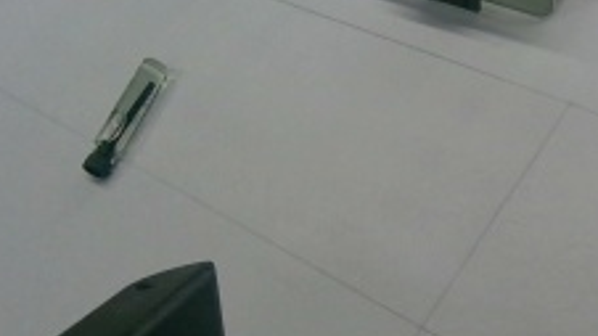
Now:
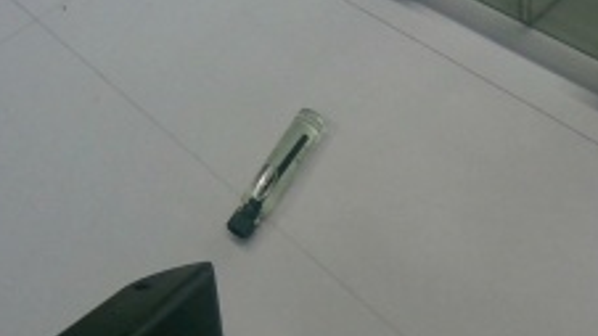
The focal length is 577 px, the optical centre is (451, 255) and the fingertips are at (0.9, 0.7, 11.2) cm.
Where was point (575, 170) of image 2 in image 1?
[392, 71]
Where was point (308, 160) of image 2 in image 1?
[157, 103]
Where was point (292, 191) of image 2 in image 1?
[143, 131]
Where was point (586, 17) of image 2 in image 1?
out of view
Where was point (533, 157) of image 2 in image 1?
[355, 67]
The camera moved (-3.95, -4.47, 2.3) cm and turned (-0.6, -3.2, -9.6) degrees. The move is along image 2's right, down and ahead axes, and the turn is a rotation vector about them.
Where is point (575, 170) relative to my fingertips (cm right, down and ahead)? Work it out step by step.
Match in image 1: (392, 71)
Lens distortion: small
Without the rotation = (392, 71) rotated by (0.6, 3.2, 9.6) degrees = (456, 60)
Disparity in x = 456 - 575 = -119 px
Pixels from centre = 456 - 451 = 5 px
Depth = (focal length × move right - pixels from centre × move ahead) / disparity = (577 × (-3.95) - 5 × 2.3) / (-119) = (-2279.15 - 11.5) / (-119) = -2290.65 / (-119) = 19.2 cm
Right of the camera = (x - centre x) × depth / focal length = (575 - 451) × 19.2 / 577 = 4.1 cm
Down from the camera = (y - centre y) × depth / focal length = (170 - 255) × 19.2 / 577 = -2.8 cm
From the fingertips = (right, down, depth) - fingertips = (4.1, -2.8, 19.2) - (0.9, 0.7, 11.2) = (3.2, -3.5, 8.0) cm
Between the fingers? no
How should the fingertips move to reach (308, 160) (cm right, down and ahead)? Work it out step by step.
Match in image 1: (157, 103)
Lens distortion: small
Without the rotation = (157, 103) rotated by (0.6, 3.2, 9.6) degrees = (224, 57)
Disparity in y = 57 - 160 = -103 px
Pixels from centre = 57 - 255 = -198 px
Depth = (focal length × move down - pixels from centre × move ahead) / disparity = (577 × (-4.47) - (-198) × 2.3) / (-103) = (-2579.19 - (-455.4)) / (-103) = -2123.79 / (-103) = 20.6 cm
Right of the camera = (x - centre x) × depth / focal length = (308 - 451) × 20.6 / 577 = -5.1 cm
Down from the camera = (y - centre y) × depth / focal length = (160 - 255) × 20.6 / 577 = -3.4 cm
From the fingertips = (right, down, depth) - fingertips = (-5.1, -3.4, 20.6) - (0.9, 0.7, 11.2) = (-6.0, -4.1, 9.4) cm
Between the fingers? no
